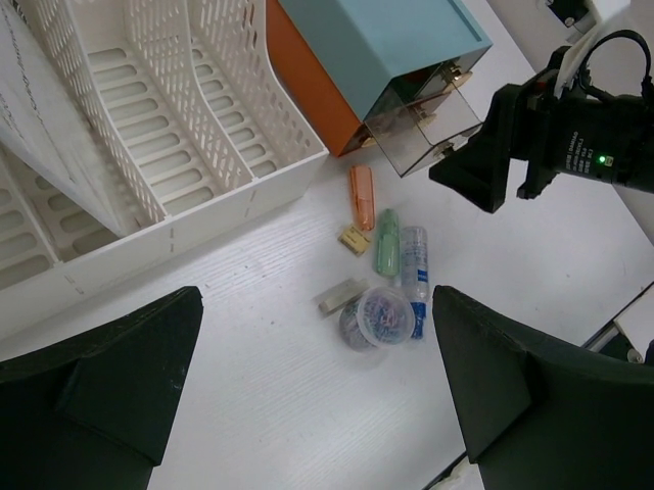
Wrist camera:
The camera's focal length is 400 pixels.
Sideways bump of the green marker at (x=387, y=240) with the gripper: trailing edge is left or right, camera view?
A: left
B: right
A
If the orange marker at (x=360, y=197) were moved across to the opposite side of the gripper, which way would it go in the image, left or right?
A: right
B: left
B
